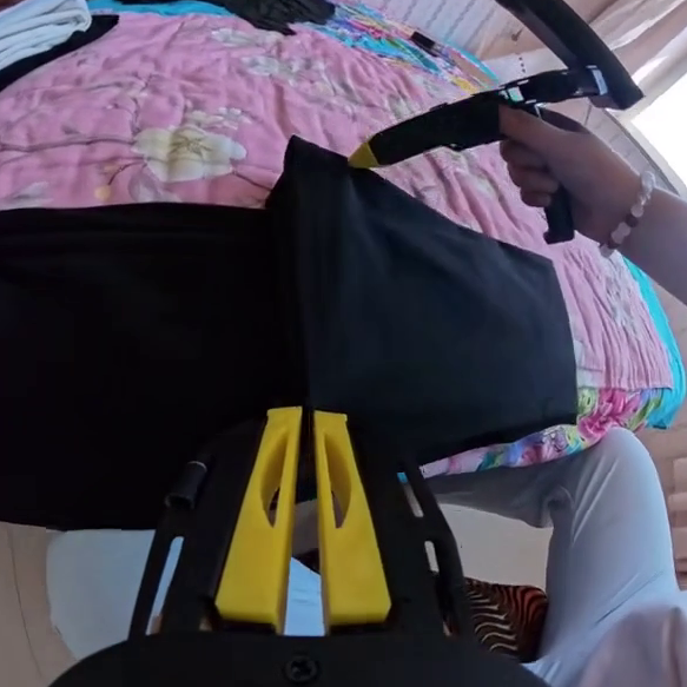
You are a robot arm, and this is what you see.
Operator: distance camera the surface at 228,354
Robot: Roughly 21.6 centimetres.
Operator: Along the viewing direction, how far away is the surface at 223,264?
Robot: Roughly 23.5 centimetres.
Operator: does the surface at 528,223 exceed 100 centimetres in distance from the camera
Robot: No.
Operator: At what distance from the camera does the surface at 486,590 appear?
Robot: Roughly 34.6 centimetres.
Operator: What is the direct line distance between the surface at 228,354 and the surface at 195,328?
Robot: Roughly 2.9 centimetres.
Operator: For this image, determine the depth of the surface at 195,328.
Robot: Roughly 21.1 centimetres.
